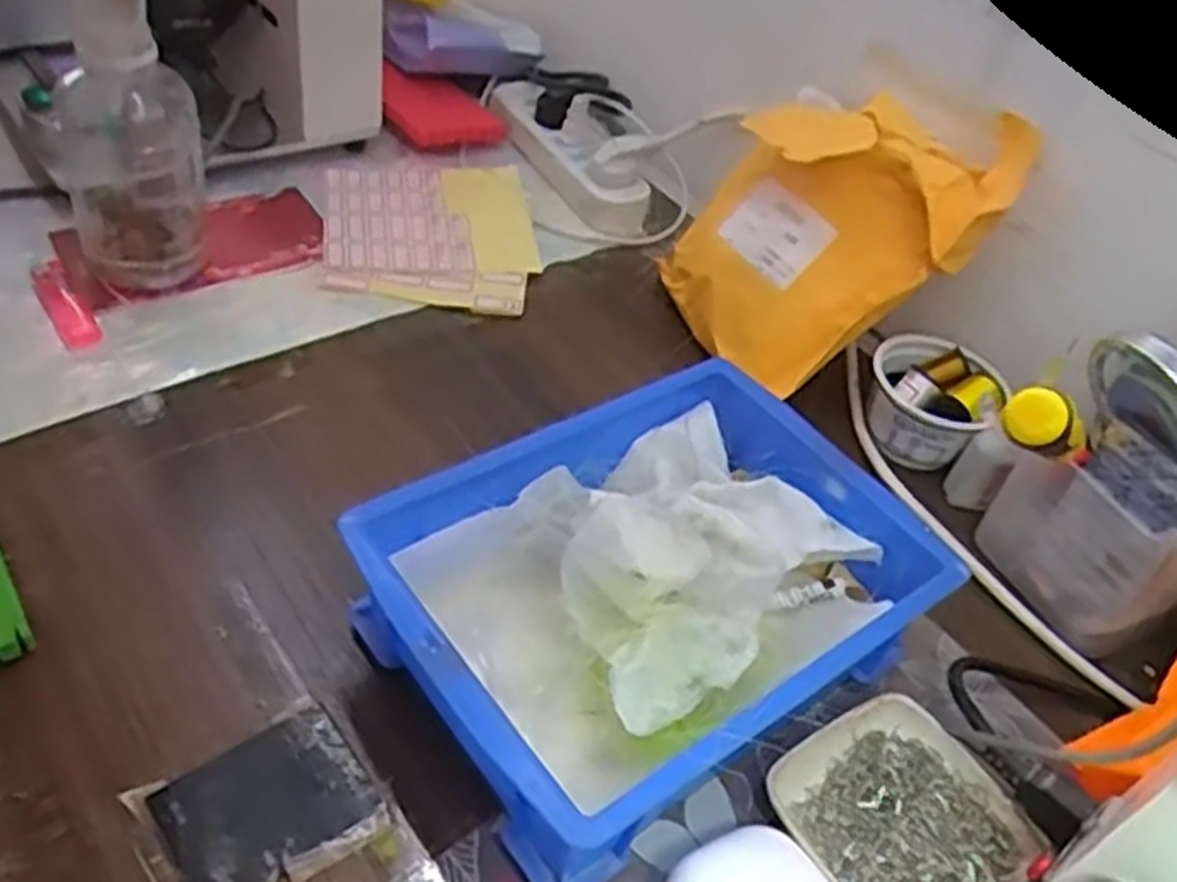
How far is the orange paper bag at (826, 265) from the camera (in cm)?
60.4
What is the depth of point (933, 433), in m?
0.58
